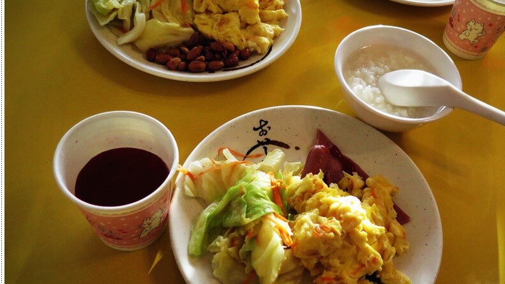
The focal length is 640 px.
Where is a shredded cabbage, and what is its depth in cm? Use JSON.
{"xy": [245, 225], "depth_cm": 44.3}
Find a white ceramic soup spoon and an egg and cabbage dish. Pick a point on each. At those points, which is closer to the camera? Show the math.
White ceramic soup spoon: pixel (445, 96), depth ≈ 51.9 cm
Egg and cabbage dish: pixel (295, 235), depth ≈ 44.0 cm
Depths: 44.0 < 51.9
Closer to the camera: egg and cabbage dish
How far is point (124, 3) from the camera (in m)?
0.56
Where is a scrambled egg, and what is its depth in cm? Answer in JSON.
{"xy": [343, 244], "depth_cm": 44.0}
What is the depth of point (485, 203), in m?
0.54
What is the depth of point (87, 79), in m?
0.56
